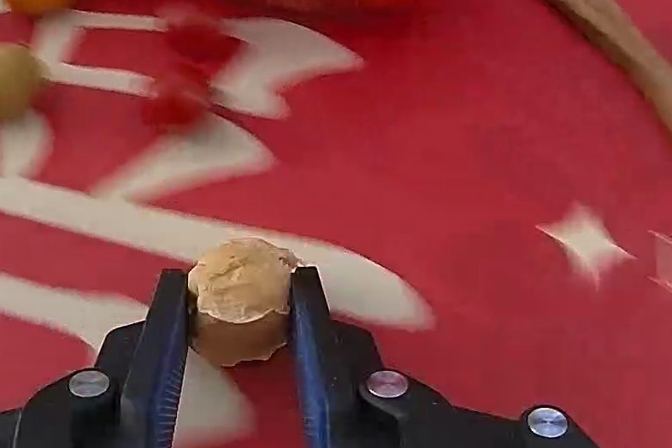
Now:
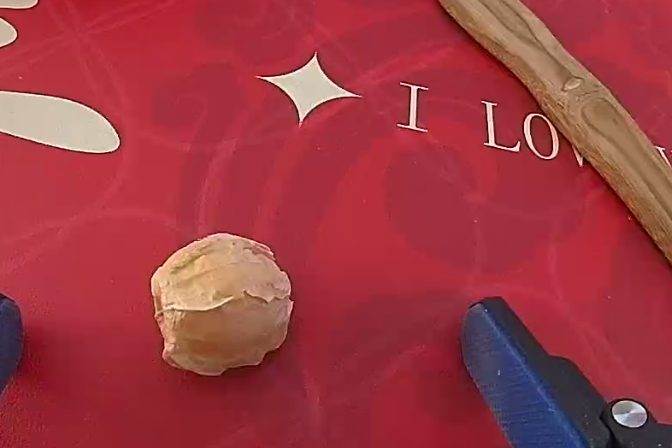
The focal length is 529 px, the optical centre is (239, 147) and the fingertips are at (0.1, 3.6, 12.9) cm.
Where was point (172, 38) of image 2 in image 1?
[457, 179]
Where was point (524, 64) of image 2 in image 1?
out of view
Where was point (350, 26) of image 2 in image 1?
[610, 169]
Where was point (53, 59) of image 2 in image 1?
[326, 196]
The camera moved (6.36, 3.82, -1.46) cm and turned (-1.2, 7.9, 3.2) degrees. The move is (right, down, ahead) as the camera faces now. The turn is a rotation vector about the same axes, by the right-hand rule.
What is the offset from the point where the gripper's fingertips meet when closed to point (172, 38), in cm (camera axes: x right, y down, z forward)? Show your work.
Same point in image 1: (457, 179)
Lens distortion: noticeable, but triangulation still works here
Without the rotation = (457, 179) rotated by (1.2, -7.9, -3.2) degrees = (377, 157)
Disparity in x = 377 - 172 = 205 px
Pixels from centre = 377 - 239 = 138 px
Depth = (focal length × move right - pixels from centre × move ahead) / disparity = (529 × 6.36 - 138 × (-1.46)) / 205 = (3364.44 - (-201.48)) / 205 = 3565.92 / 205 = 17.4 cm
Right of the camera = (x - centre x) × depth / focal length = (172 - 239) × 17.4 / 529 = -2.2 cm
Down from the camera = (y - centre y) × depth / focal length = (38 - 147) × 17.4 / 529 = -3.6 cm
Offset = (right, down, depth) - fingertips = (-2.2, -3.6, 17.4) - (0.1, 3.6, 12.9) = (-2.3, -7.2, 4.5) cm
Between the fingers? no
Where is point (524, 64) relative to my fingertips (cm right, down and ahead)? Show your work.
Same point in image 1: out of view, so can't triangulate
Depth ≈ 15.2 cm
Right of the camera ≈ 9.2 cm
Down from the camera ≈ -2.7 cm
Offset = (right, down, depth) - fingertips = (9.2, -2.7, 15.2) - (0.1, 3.6, 12.9) = (9.1, -6.3, 2.3) cm
Between the fingers? no
